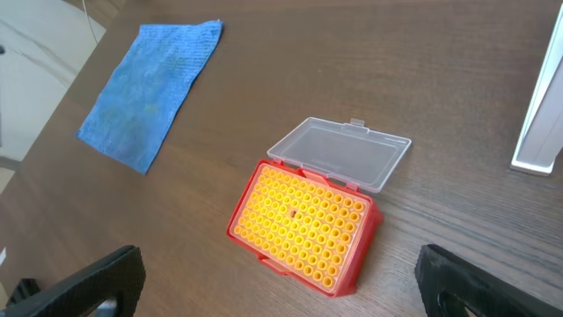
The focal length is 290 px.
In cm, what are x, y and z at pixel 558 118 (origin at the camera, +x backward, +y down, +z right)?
(-18.8, -2.7, 18.3)

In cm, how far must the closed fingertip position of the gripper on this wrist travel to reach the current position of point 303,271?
15.3

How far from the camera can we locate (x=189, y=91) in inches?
19.87

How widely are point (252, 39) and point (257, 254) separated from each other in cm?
35.6

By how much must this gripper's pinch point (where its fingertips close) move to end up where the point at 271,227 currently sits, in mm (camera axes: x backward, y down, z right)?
(-167, 32, -8)

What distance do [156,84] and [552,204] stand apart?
1.953 ft

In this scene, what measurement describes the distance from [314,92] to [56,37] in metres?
1.56

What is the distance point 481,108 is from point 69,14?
5.756 feet

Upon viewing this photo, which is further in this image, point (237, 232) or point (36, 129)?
point (36, 129)

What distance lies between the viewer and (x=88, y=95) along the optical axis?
2.300 feet

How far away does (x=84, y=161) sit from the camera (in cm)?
59.1

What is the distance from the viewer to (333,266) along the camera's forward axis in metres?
0.23

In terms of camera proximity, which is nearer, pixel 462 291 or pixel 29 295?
pixel 462 291

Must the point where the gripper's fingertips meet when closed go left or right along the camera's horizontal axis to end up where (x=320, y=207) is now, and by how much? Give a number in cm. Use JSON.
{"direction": "right", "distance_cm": 3.6}

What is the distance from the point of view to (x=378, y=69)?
1.125 ft

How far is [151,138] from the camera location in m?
0.50

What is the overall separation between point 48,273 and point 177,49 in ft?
1.55

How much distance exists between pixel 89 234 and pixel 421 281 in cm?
55.5

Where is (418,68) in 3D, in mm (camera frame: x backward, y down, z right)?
(-319, -103, 154)

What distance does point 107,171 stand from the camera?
0.54 m

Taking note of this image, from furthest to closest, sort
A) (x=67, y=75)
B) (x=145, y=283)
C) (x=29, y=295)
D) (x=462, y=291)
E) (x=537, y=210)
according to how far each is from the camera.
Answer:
1. (x=67, y=75)
2. (x=29, y=295)
3. (x=145, y=283)
4. (x=537, y=210)
5. (x=462, y=291)

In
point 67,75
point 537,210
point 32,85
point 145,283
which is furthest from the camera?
point 67,75

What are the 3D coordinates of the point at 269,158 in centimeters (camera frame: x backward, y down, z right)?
(-36.9, -0.2, -1.3)

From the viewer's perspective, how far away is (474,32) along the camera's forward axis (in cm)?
30.4

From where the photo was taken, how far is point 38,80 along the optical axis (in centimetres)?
133.8

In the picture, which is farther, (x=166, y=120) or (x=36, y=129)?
(x=36, y=129)

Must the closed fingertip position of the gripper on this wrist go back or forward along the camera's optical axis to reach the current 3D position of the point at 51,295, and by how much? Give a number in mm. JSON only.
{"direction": "back", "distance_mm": 37}
